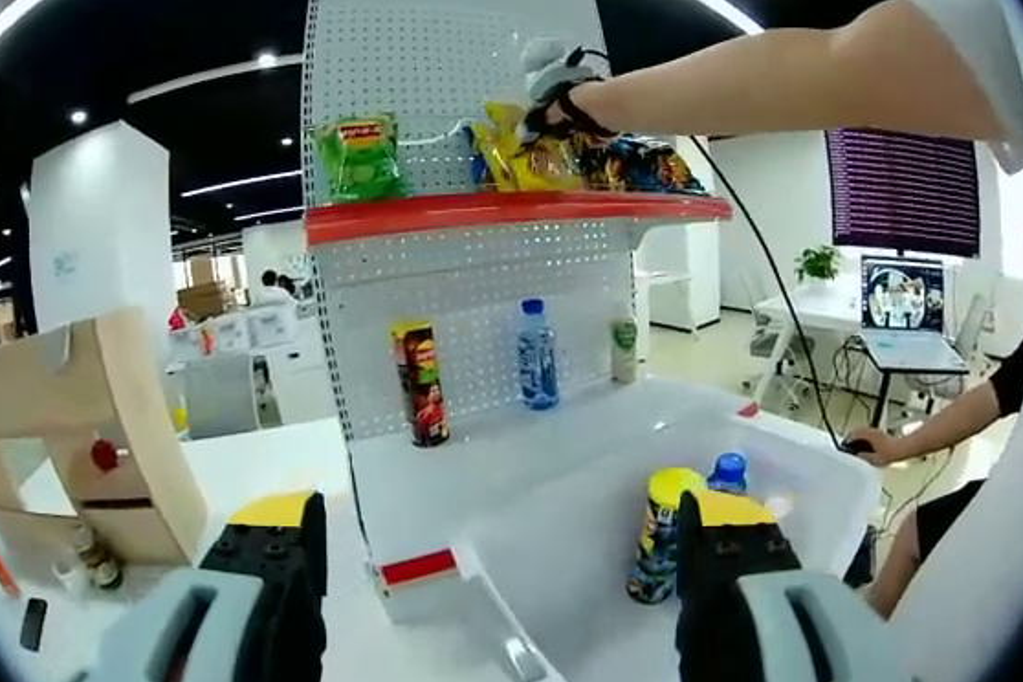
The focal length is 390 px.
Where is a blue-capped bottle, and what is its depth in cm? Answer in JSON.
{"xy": [536, 338], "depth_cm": 70.4}
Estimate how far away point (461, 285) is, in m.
0.73
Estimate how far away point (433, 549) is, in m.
0.37
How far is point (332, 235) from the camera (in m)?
0.36
